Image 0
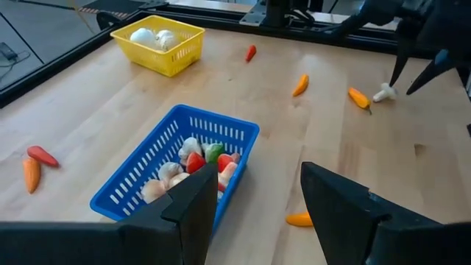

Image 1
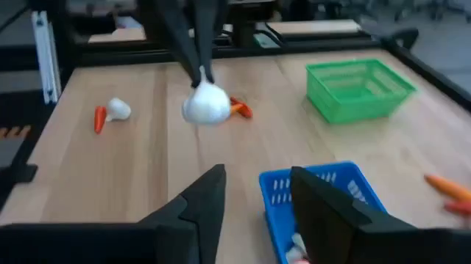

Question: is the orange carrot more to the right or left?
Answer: left

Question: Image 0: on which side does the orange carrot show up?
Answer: left

